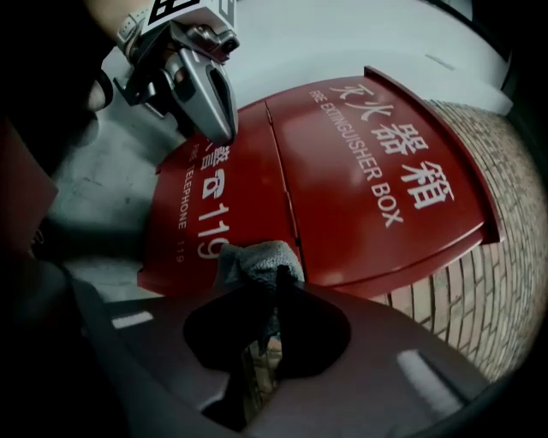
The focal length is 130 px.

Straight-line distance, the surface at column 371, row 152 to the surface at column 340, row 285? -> I'd say 129 millimeters.
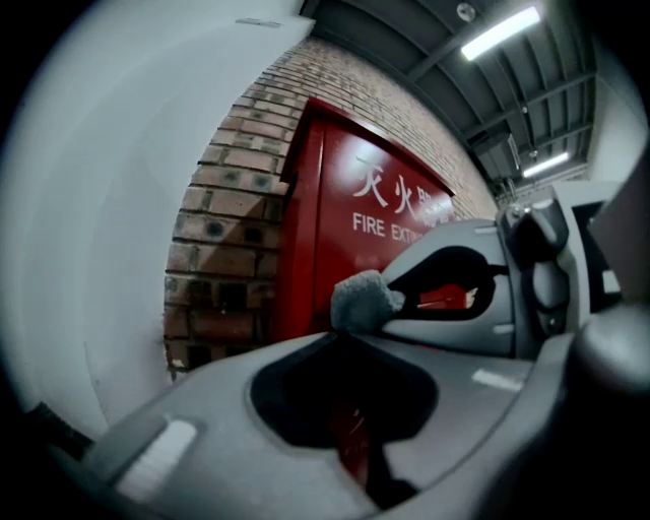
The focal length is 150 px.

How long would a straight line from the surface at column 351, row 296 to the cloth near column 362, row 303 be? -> About 8 millimeters apart.
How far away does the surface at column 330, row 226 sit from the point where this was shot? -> I'd say 129 millimeters.
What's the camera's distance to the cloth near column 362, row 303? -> Estimated at 93 millimeters.
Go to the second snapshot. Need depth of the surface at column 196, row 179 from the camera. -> 240 millimeters or so.
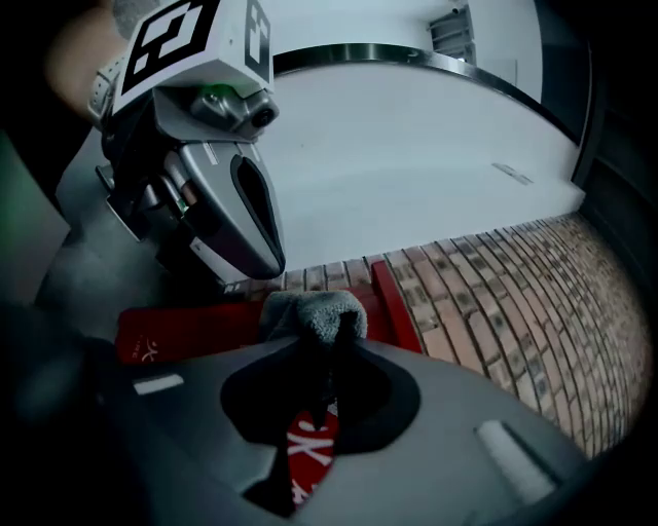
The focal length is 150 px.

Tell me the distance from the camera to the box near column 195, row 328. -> Approximately 157 millimeters.
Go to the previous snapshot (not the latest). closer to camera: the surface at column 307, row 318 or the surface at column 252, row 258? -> Looks like the surface at column 307, row 318.
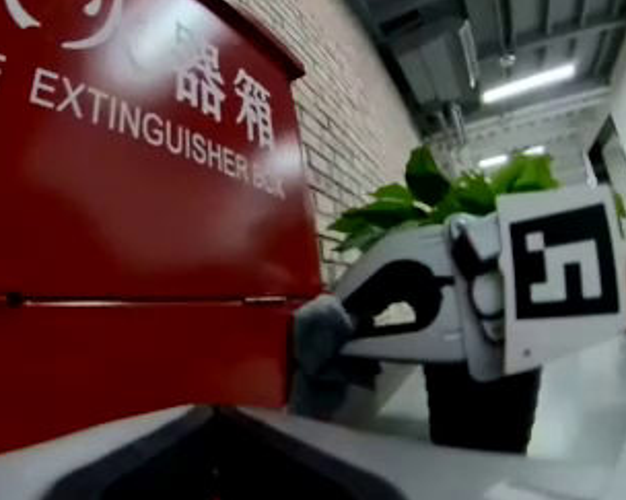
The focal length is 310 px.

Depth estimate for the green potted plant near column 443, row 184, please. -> It's about 576 millimeters away.
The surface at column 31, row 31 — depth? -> Looks like 76 millimeters.
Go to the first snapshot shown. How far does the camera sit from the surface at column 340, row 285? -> Maybe 87 millimeters.
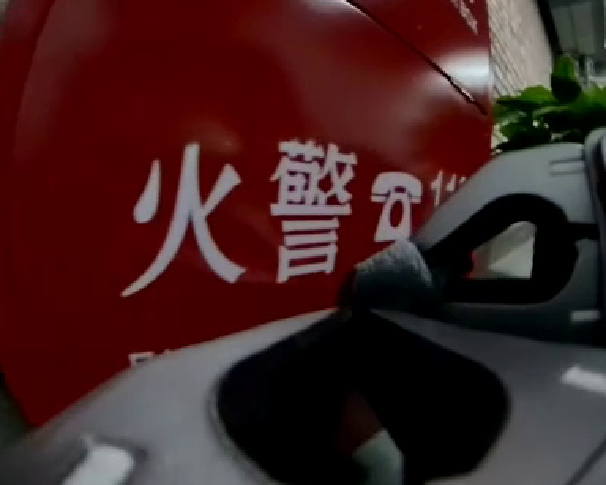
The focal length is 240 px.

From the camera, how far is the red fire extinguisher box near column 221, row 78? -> Approximately 66 millimeters.
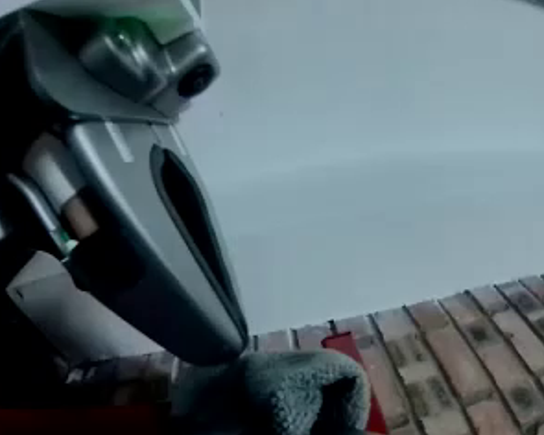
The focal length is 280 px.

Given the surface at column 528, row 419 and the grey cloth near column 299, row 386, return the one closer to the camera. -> The nearer one is the grey cloth near column 299, row 386.
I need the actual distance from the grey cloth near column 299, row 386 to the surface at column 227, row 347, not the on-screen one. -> Straight line: 32 millimeters.
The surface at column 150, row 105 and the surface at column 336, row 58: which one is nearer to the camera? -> It's the surface at column 150, row 105.
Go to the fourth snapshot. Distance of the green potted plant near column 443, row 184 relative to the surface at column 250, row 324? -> roughly 509 millimeters
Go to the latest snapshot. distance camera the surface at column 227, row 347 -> Roughly 101 millimeters from the viewpoint.
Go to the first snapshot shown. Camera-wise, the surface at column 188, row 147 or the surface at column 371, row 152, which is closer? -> The surface at column 371, row 152, by the look of it.
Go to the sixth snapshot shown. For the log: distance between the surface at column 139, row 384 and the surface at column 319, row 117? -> My estimate is 495 millimeters.
